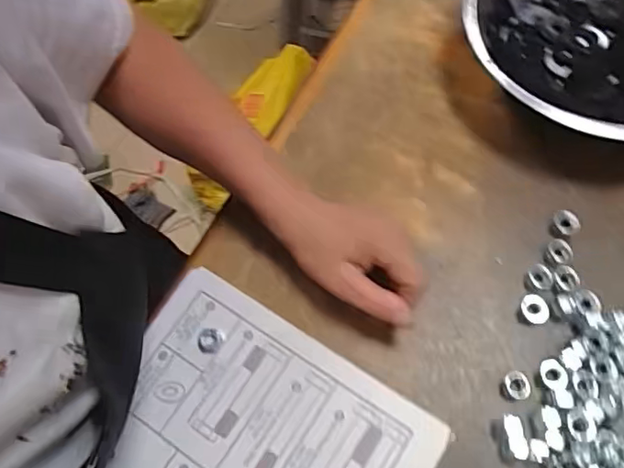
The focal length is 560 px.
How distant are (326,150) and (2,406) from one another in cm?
33.5

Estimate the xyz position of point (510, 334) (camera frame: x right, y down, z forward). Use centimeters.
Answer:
(15.2, 7.7, 42.6)

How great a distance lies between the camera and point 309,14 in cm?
160.4

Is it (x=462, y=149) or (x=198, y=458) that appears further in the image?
(x=462, y=149)

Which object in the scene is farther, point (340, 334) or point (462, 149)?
point (462, 149)

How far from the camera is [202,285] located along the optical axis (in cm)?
43.7

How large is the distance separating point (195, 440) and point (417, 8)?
17.75 inches

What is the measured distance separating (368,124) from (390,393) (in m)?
0.241

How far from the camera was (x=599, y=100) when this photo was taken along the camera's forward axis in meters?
0.504

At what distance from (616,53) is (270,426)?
0.463m

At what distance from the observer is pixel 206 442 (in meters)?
0.394

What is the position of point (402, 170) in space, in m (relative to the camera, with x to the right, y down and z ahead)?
(0.080, -0.056, 0.492)

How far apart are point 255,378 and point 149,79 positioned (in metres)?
0.228

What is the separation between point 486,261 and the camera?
0.450 metres

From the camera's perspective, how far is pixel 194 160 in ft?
1.427

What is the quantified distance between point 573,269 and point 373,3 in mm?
328

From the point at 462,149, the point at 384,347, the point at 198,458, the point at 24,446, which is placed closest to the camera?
the point at 24,446

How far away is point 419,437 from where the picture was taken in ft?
1.263

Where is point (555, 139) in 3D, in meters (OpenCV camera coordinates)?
(0.216, -0.083, 0.495)

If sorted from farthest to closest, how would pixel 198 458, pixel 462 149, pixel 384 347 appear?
pixel 462 149 > pixel 384 347 > pixel 198 458

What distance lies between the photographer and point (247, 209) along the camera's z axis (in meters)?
0.468

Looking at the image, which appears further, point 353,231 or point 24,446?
point 353,231

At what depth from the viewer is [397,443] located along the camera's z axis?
38.5 cm
